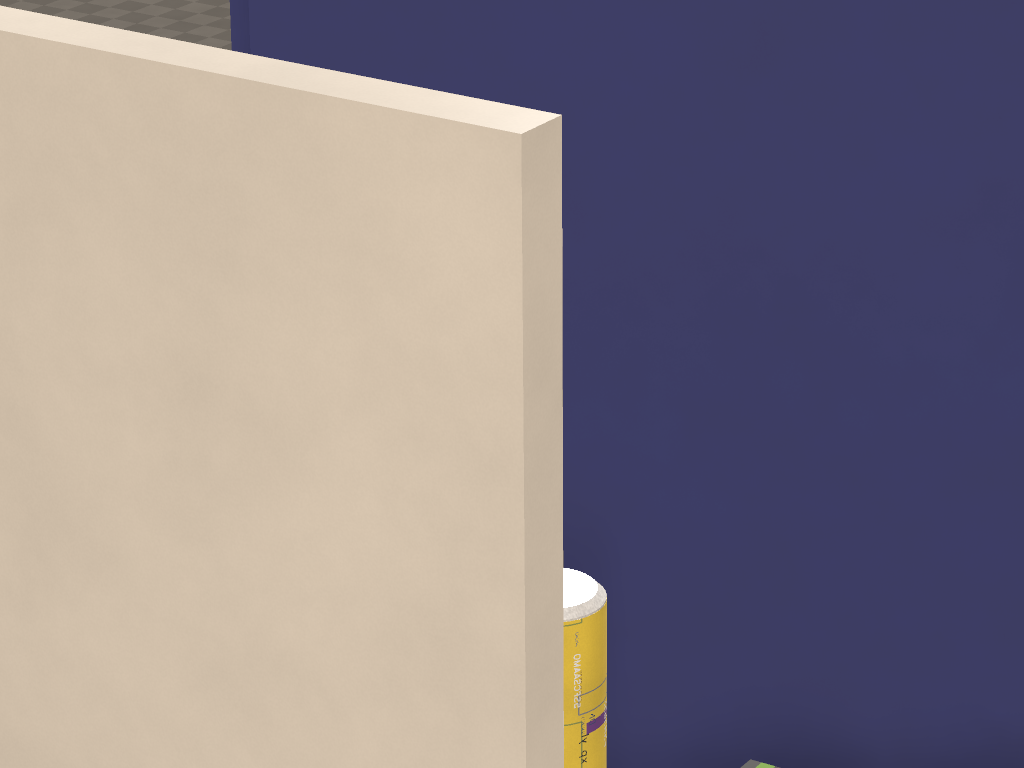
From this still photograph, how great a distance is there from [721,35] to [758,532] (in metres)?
0.242

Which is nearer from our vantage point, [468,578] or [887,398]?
[468,578]

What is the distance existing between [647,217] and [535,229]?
64.4 cm

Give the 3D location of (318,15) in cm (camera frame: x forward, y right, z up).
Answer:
(159.5, -8.5, 16.3)

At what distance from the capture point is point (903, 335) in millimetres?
1647

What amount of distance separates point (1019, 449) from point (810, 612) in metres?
0.126

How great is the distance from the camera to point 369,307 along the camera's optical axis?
1020mm

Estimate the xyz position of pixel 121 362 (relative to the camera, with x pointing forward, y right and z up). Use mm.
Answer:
(1082, -117, 6)

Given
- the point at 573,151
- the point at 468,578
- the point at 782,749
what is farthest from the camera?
the point at 782,749

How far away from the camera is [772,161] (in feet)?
5.304

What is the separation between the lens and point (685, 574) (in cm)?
169.4

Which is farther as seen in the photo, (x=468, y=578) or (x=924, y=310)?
(x=924, y=310)

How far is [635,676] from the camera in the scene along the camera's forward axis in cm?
171.4

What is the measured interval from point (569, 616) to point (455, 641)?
0.575 metres

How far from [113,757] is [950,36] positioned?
2.028ft

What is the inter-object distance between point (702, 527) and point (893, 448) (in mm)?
96

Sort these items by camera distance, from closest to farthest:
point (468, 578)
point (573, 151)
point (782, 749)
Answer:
1. point (468, 578)
2. point (573, 151)
3. point (782, 749)

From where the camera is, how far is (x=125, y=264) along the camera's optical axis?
1068mm

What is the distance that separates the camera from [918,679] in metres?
1.712

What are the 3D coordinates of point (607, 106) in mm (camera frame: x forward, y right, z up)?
(1608, 43, 124)

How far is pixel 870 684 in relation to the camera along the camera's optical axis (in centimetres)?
171.4

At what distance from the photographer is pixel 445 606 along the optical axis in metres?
1.040
